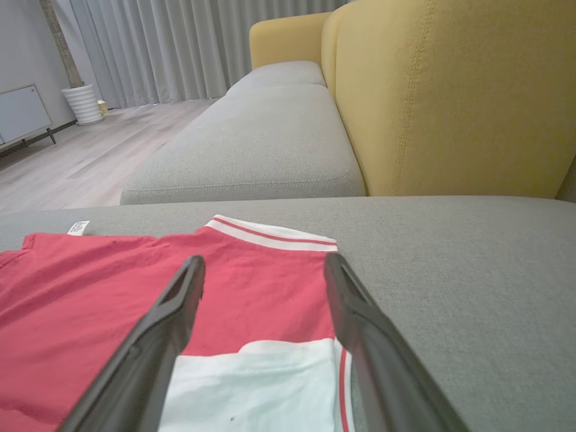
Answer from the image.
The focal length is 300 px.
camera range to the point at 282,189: 24.3 inches
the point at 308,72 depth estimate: 77.2 inches
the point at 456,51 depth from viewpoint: 17.6 inches
